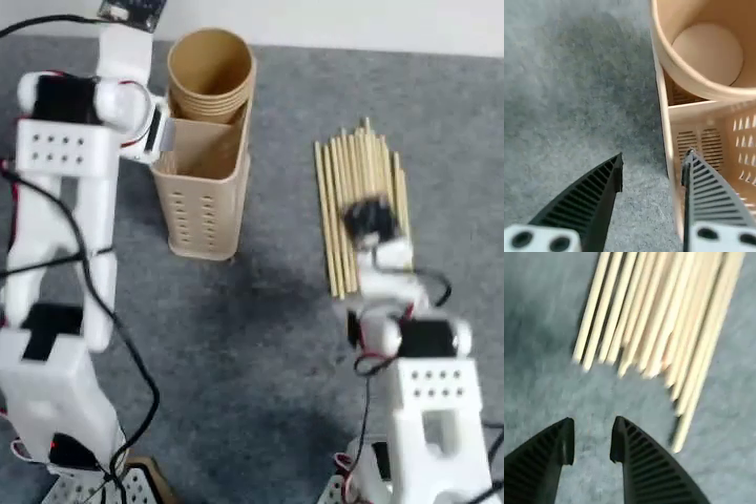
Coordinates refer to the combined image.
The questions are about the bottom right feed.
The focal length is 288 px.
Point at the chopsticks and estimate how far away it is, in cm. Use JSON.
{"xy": [658, 306], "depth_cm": 18.8}
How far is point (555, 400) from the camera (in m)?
0.18
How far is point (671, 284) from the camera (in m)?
0.19
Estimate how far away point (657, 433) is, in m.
0.18
